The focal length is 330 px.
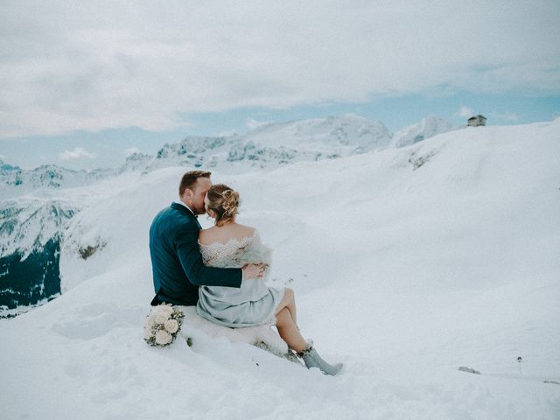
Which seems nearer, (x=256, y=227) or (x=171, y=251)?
(x=171, y=251)

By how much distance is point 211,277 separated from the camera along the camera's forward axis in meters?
5.57

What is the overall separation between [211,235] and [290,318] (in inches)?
92.9

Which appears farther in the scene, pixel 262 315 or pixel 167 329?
pixel 262 315

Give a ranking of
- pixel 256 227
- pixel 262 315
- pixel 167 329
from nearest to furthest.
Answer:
pixel 167 329
pixel 262 315
pixel 256 227

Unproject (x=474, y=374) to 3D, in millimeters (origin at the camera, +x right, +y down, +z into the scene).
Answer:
(3586, 3038, 6074)

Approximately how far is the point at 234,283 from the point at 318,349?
9109 millimetres

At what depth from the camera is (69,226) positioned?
4259 cm

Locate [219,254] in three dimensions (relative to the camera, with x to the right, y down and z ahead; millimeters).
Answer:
(-1066, 775, 5781)

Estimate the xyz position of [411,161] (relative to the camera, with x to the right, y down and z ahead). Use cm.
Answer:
(1937, -714, 4850)

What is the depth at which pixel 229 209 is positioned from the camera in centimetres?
579

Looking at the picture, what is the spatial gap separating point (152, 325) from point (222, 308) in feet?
4.12

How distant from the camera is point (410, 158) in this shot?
4925 cm

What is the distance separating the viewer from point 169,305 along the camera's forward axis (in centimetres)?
555

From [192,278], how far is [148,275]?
57.6 ft

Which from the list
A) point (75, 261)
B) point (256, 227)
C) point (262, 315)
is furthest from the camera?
point (75, 261)

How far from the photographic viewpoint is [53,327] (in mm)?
5895

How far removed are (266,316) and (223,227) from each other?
190cm

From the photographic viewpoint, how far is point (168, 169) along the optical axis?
4734 centimetres

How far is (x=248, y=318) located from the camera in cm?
616

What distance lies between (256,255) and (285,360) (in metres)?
1.94

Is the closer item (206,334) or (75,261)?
(206,334)

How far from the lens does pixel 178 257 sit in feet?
19.1
